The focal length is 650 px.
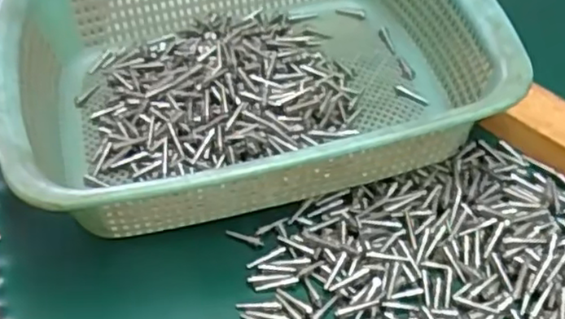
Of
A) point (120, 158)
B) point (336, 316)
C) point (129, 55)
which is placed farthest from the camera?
point (129, 55)

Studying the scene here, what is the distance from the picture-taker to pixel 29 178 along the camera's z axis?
12.41 inches

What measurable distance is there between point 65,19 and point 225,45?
115mm

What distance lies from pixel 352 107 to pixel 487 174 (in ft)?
0.313

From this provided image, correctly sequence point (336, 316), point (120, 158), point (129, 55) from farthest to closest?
point (129, 55) → point (120, 158) → point (336, 316)

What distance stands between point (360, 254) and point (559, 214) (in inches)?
4.97

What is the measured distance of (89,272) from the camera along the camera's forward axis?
14.57 inches

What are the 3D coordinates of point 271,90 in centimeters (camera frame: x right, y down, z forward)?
(-0.7, -4.4, 41.8)

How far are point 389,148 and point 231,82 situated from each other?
115 millimetres

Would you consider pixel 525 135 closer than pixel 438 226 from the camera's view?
No

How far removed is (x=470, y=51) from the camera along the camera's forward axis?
0.413m

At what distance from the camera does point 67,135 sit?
411 millimetres

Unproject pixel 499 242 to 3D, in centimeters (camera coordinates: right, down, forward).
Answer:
(12.3, 4.7, 37.4)

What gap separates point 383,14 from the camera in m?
0.481

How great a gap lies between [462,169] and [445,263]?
70 mm

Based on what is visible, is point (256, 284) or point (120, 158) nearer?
point (256, 284)

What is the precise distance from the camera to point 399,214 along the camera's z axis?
0.387 metres

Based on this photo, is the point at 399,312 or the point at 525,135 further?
the point at 525,135

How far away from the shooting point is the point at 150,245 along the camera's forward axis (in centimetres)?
37.9

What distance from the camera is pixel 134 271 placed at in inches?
14.56

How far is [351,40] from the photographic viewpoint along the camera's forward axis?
0.477 metres

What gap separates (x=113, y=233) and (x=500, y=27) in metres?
0.255

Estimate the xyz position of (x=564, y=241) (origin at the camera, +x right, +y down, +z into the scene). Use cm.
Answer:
(15.9, 4.6, 37.4)
